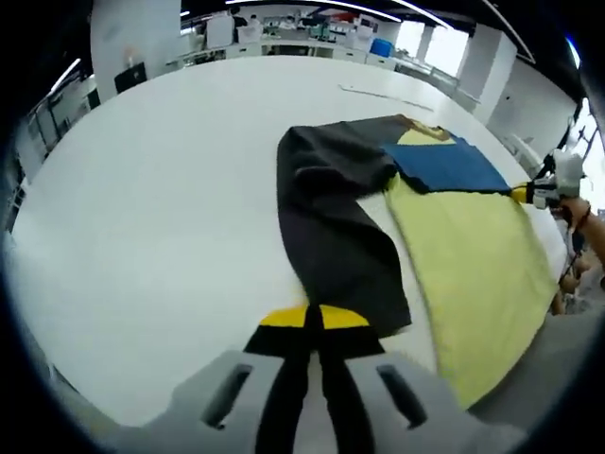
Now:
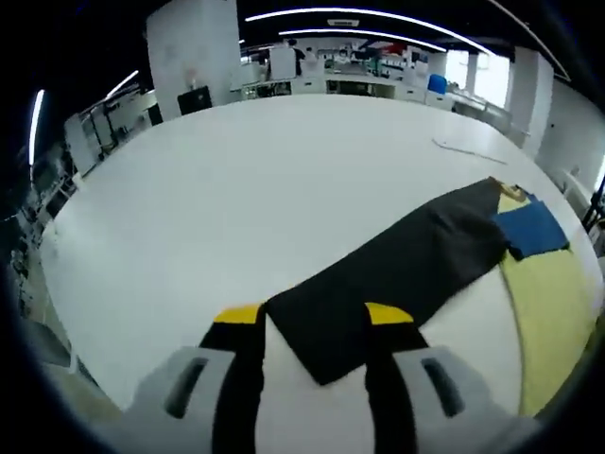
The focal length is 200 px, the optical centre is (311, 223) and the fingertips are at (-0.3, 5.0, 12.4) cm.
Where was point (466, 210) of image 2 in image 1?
[348, 135]
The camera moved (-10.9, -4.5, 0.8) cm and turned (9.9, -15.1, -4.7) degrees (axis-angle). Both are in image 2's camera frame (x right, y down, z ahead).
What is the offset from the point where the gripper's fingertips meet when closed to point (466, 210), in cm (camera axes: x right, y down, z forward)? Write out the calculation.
In image 1: (348, 135)
Lens distortion: too large to triangulate
Estimated depth ≈ 21.9 cm
Right of the camera ≈ 21.9 cm
Down from the camera ≈ -1.9 cm
Offset = (right, down, depth) − fingertips = (21.9, -1.9, 21.9) − (-0.3, 5.0, 12.4) = (22.2, -6.9, 9.5) cm
Would closing now pinch that exact spot? no
